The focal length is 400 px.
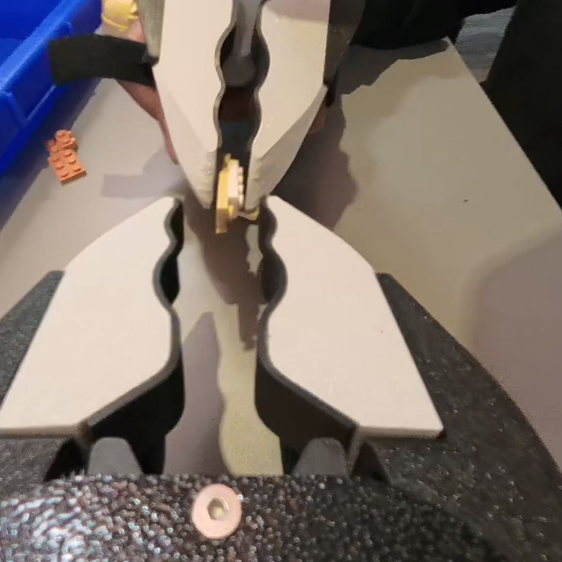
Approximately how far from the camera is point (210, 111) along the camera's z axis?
0.453ft

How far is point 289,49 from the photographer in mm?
146

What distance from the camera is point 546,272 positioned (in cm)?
21.7

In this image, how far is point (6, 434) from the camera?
0.192 ft

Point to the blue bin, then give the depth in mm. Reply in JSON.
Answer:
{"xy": [12, 150], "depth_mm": 215}

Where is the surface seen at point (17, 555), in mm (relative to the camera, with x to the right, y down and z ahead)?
(-30, 30, 45)

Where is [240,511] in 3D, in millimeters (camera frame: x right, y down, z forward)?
(-6, 28, 53)

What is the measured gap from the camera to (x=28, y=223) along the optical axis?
0.205m

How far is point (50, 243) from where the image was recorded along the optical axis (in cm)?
20.0

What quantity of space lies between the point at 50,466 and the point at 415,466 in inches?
2.03

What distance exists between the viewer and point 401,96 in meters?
0.281

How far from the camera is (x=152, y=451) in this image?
159mm
